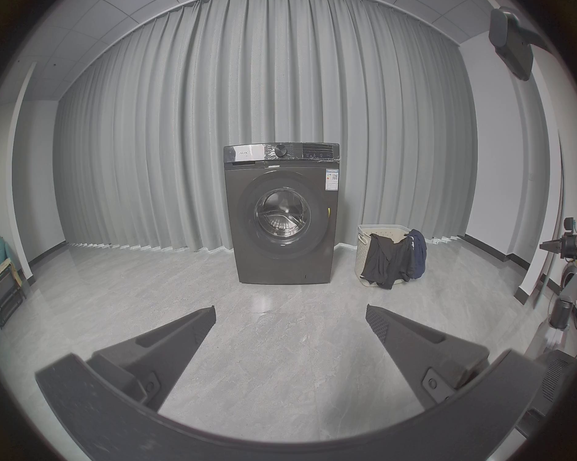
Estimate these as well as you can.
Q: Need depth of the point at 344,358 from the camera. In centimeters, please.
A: About 53.2 centimeters.
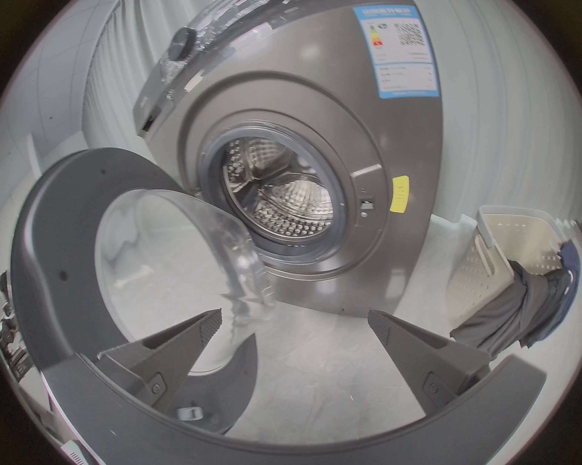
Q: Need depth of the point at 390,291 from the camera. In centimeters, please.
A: About 32.3 centimeters.
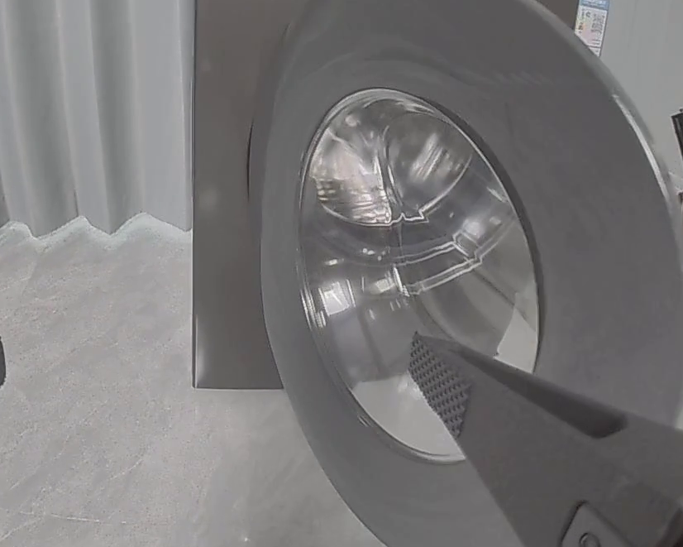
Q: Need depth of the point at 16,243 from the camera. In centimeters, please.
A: About 93.8 centimeters.
